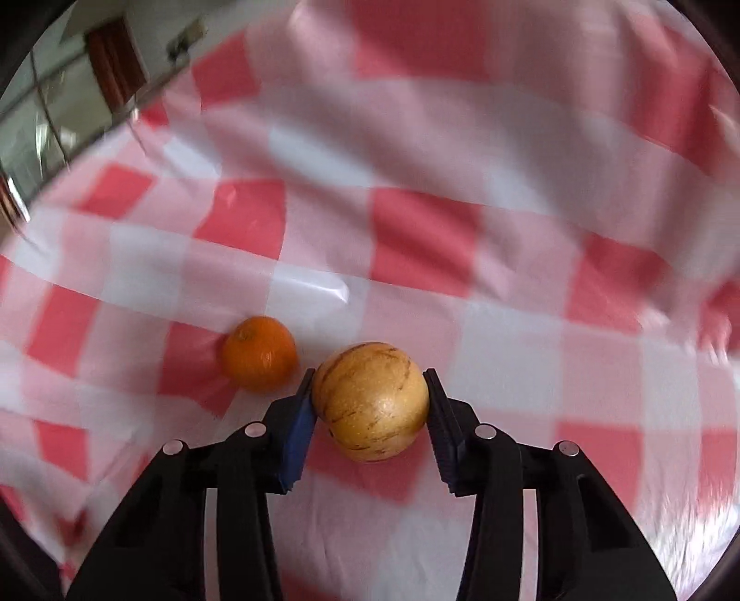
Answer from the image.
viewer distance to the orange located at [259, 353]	5 inches.
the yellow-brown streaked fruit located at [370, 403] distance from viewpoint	4 inches.
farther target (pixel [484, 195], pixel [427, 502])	Pixel [484, 195].
